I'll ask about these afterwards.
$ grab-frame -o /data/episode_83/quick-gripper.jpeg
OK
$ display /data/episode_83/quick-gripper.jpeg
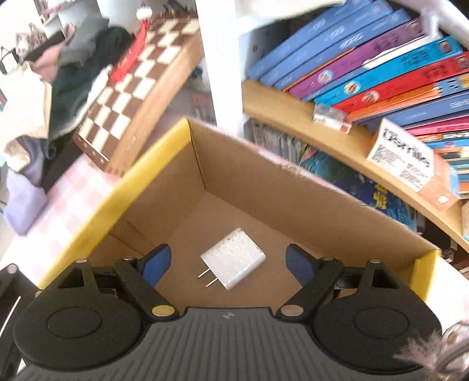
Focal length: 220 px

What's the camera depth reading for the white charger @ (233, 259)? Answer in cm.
20.6 cm
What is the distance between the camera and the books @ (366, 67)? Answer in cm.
19.3 cm
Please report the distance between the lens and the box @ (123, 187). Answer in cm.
15.6 cm
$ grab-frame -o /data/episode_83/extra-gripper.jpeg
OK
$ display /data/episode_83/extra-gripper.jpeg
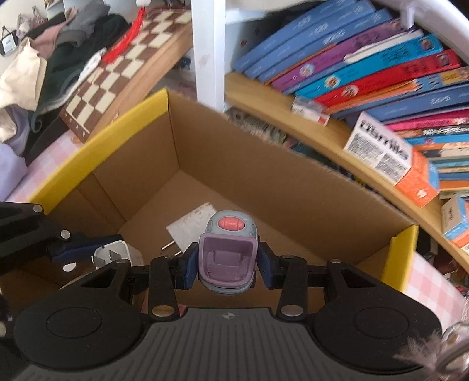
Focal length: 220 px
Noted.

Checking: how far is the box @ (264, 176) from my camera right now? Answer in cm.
18.1 cm
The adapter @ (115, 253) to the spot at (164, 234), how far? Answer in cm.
10.6 cm
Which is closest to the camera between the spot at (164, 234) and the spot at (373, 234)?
the spot at (373, 234)
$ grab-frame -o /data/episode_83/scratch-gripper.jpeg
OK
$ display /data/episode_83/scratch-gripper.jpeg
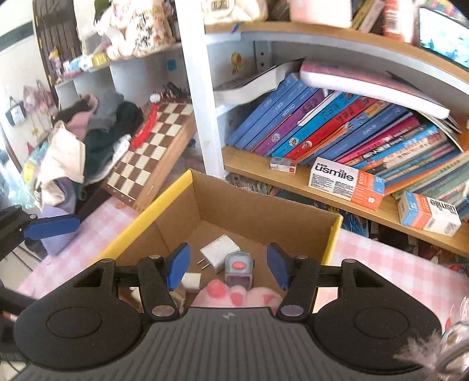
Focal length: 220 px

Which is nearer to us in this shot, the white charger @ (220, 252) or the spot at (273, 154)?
the white charger @ (220, 252)
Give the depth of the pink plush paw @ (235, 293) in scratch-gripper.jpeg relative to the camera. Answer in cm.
23.5 cm
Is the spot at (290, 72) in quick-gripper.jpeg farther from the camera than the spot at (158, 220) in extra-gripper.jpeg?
yes
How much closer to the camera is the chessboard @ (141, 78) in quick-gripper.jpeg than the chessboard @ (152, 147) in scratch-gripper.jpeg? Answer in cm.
19.0 cm
